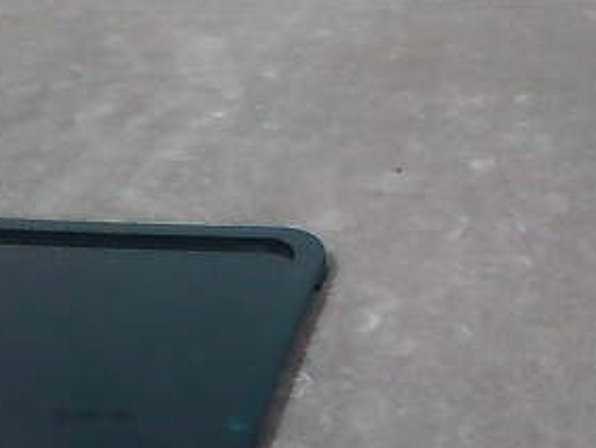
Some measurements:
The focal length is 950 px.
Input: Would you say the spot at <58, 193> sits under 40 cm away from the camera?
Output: No.
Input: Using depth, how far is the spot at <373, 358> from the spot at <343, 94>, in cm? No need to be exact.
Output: 25 cm.
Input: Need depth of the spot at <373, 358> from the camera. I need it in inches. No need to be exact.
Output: 13 in.
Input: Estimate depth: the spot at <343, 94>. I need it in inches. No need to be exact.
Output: 22 in.
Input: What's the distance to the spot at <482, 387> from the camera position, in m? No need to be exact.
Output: 0.32 m.
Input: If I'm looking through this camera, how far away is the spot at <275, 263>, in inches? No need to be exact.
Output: 15 in.
